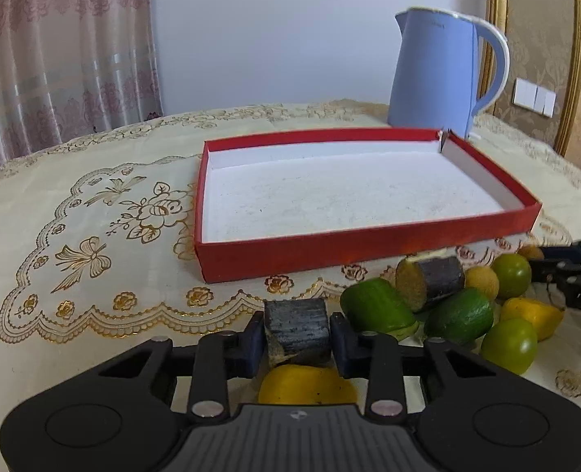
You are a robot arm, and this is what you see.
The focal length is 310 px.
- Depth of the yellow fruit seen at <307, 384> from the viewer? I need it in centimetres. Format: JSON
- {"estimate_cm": 12.0}
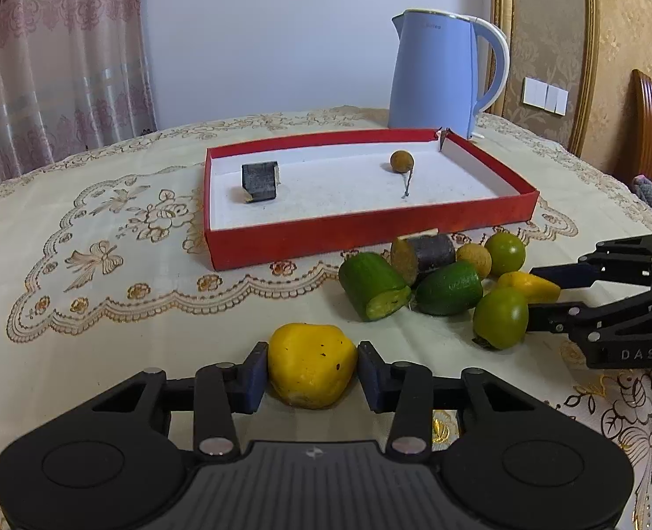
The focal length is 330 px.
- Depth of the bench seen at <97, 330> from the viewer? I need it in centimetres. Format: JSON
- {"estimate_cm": 17.5}
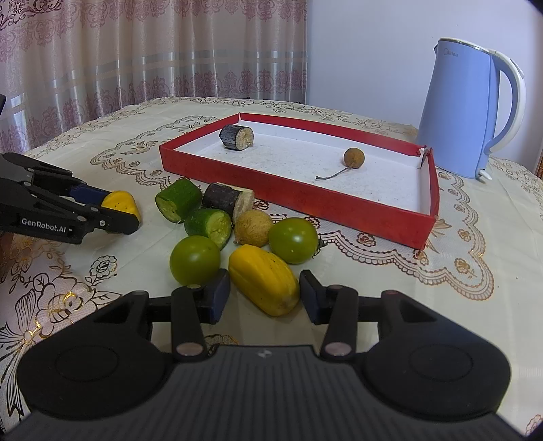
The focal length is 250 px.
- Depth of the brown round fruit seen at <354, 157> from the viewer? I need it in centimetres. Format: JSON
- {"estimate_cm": 29.7}
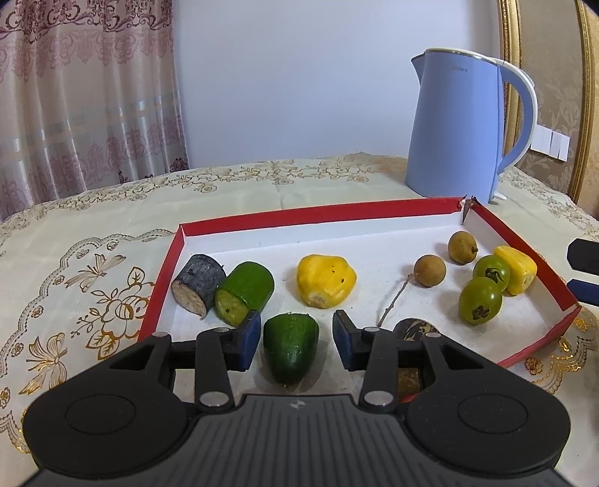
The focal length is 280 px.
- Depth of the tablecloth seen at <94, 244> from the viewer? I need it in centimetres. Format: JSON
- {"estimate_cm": 28.9}
